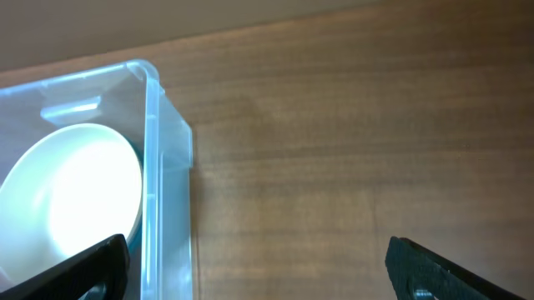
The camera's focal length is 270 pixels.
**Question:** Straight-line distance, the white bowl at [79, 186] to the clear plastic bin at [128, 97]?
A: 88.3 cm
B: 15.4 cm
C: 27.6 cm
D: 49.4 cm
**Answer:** B: 15.4 cm

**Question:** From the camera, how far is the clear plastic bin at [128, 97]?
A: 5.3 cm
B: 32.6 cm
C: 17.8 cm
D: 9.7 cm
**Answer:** B: 32.6 cm

